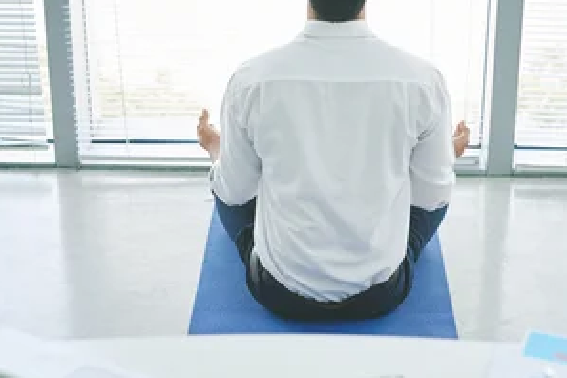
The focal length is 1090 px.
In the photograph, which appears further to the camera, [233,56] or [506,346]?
[233,56]

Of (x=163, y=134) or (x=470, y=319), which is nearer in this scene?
(x=470, y=319)

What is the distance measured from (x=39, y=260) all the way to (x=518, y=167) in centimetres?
163

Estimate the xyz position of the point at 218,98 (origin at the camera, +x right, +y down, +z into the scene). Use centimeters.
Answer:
(-22, -31, 370)

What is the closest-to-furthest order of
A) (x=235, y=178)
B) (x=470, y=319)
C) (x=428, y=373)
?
(x=428, y=373) → (x=235, y=178) → (x=470, y=319)

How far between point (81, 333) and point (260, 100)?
1.02 m

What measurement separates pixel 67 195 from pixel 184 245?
1.87 feet

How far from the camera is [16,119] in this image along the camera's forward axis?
3768 millimetres

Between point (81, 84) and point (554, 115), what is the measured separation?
1.60 meters

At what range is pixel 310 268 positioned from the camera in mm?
2073

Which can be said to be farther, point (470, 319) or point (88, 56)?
point (88, 56)

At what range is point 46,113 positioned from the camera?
148 inches

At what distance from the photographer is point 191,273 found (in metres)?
3.05

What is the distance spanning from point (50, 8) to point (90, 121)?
1.38 ft

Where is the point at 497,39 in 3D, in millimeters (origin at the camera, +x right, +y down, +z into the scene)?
(690, -483, 3511)

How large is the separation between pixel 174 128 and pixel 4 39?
24.9 inches

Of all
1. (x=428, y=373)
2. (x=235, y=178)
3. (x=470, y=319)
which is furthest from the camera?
(x=470, y=319)

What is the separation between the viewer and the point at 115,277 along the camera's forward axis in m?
3.04

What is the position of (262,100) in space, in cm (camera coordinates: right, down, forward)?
(-4, -16, 203)

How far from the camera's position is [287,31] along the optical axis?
3580 millimetres

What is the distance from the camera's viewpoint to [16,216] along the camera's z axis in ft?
11.2

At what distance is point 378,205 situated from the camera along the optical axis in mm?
2059

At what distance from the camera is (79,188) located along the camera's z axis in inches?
144
